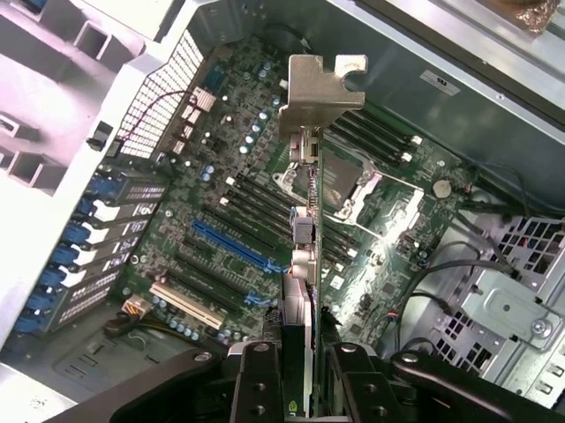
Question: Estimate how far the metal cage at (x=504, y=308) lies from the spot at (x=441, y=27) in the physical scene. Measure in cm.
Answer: 30.8 centimetres

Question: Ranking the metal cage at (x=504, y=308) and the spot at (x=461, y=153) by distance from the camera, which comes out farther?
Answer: the spot at (x=461, y=153)

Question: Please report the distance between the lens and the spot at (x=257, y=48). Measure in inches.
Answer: 14.5 inches

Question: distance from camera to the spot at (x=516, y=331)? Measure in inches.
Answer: 11.9 inches

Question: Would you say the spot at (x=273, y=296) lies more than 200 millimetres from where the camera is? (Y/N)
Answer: Y

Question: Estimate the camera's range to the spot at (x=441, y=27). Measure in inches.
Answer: 15.3 inches

